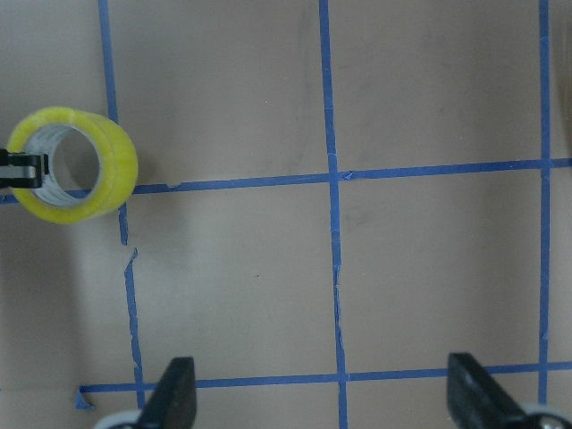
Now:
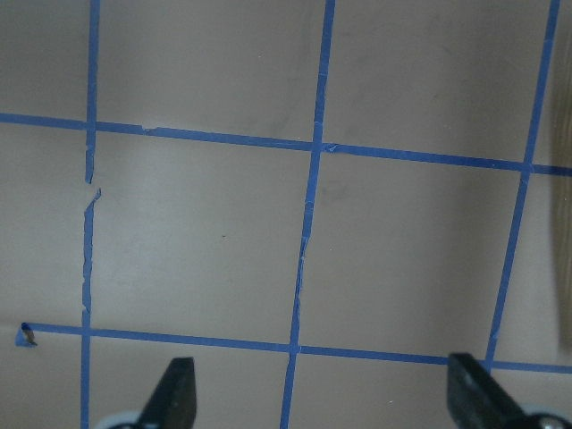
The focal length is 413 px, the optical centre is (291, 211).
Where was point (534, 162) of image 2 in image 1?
[551, 157]
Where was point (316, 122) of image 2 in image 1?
[330, 154]
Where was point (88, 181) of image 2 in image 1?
[124, 243]
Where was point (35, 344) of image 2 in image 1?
[93, 405]
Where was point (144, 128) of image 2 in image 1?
[169, 185]
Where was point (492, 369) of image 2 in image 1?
[549, 371]
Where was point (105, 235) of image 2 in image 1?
[146, 291]
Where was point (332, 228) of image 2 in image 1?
[361, 252]
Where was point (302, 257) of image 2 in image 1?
[336, 285]
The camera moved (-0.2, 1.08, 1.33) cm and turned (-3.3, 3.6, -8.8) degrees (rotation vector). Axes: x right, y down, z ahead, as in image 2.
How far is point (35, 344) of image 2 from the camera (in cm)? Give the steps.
Same point in image 1: (93, 405)
Lens distortion: small
With the camera's turn undone = (93, 405) rotated by (3.3, -3.6, 8.8) degrees = (39, 348)
Shift in x = 39 - 35 = 4 px, too small to triangulate
Depth ≈ 48.7 cm
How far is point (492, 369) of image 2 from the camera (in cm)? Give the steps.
Same point in image 1: (549, 371)
Lens distortion: small
With the camera's turn undone = (549, 371) rotated by (3.3, -3.6, 8.8) degrees = (485, 373)
Shift in x = 485 - 492 = -7 px, too small to triangulate
Depth ≈ 50.5 cm
